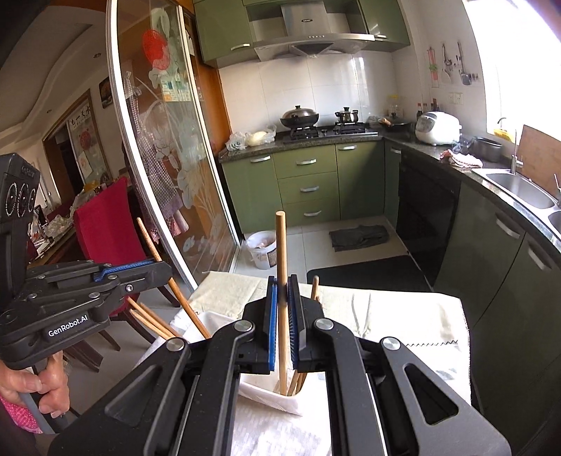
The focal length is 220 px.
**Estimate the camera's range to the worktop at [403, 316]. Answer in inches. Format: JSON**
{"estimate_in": 12.9}

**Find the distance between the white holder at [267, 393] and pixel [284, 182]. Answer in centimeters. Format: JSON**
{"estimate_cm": 159.3}

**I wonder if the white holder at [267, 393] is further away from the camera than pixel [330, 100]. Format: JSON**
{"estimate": false}

